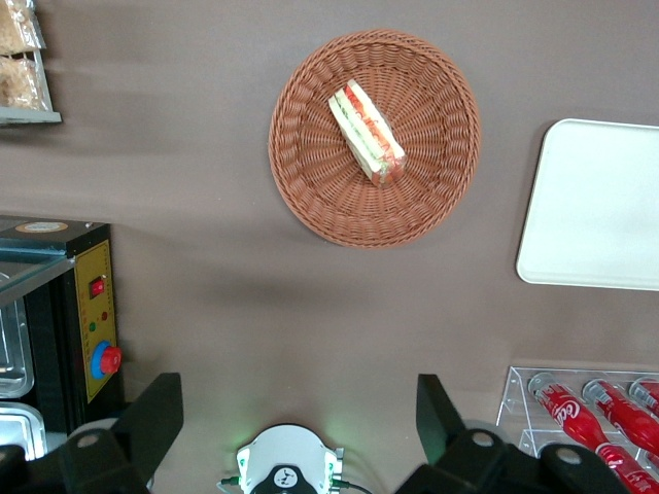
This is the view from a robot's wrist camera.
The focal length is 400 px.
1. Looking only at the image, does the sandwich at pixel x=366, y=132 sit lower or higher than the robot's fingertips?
Higher
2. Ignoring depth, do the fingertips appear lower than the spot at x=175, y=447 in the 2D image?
No
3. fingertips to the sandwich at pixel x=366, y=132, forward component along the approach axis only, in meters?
About 0.371 m
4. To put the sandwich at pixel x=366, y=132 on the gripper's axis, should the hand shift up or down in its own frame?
Up
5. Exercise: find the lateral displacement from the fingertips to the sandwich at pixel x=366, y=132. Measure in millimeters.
57 mm to the right
